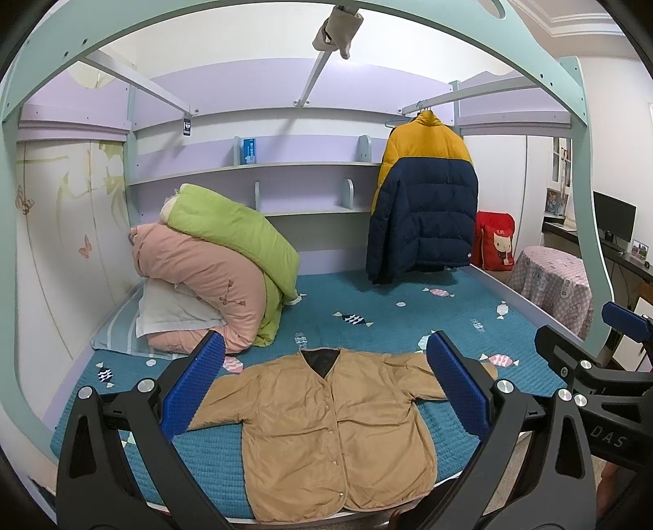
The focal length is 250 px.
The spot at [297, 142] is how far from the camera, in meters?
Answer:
roughly 1.28 m
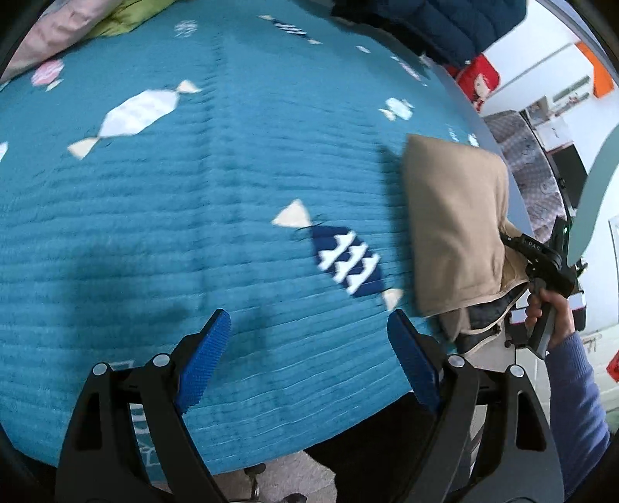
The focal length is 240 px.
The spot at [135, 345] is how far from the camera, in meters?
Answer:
roughly 0.13 m
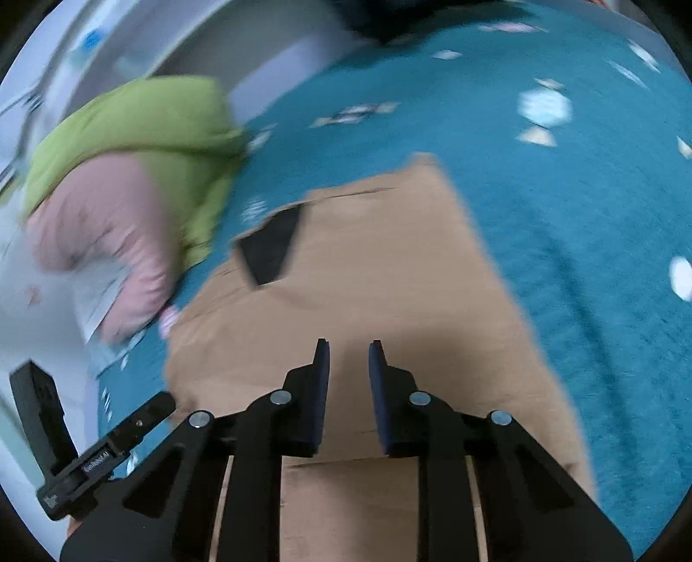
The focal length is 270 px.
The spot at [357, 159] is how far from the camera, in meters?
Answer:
roughly 0.36 m
